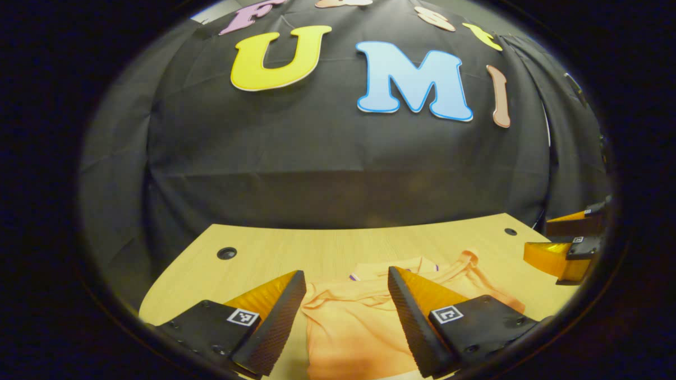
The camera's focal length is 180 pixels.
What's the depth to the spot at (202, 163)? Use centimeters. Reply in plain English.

Approximately 47.6 centimeters.

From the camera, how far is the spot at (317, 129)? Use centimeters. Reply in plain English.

Approximately 45.6 centimeters.

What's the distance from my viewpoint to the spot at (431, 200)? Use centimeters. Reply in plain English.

It's about 50.5 centimeters away.

